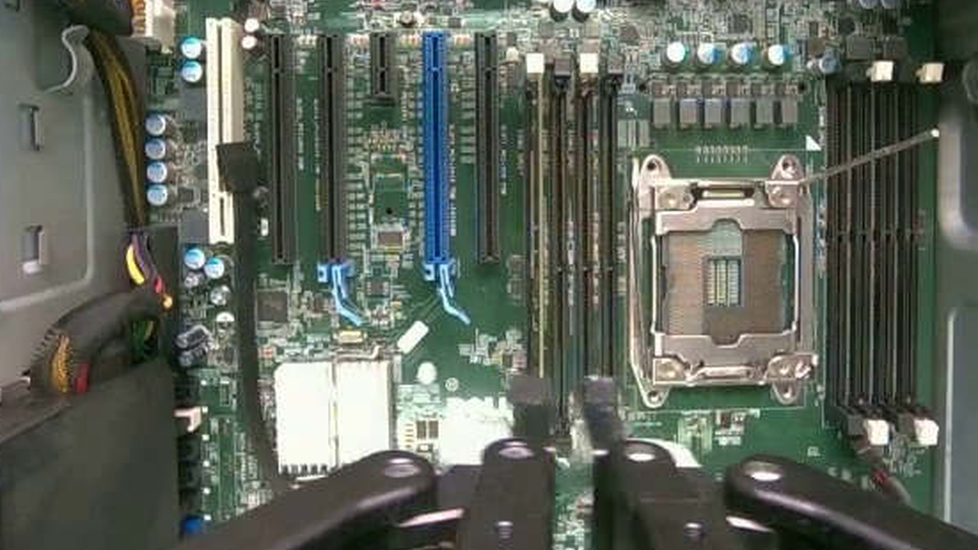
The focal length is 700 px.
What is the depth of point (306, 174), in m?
0.279
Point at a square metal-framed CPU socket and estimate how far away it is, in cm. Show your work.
Location: (719, 263)
Edge pixels: (719, 180), (723, 384)
Span in the image = sqrt((723 - 719)^2 + (384 - 180)^2) = 204 px
Actual span: about 8.3 cm
Depth = focal length * actual span / span in the image = 700 * 8.3 / 204 = 28.5 cm
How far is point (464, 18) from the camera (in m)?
0.281
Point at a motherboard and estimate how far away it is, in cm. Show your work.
Location: (545, 144)
Edge pixels: (185, 276), (931, 214)
Span in the image = sqrt((931 - 185)^2 + (276 - 214)^2) = 749 px
Actual span: about 30.3 cm
Depth = focal length * actual span / span in the image = 700 * 30.3 / 749 = 28.3 cm
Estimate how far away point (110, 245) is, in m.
0.262
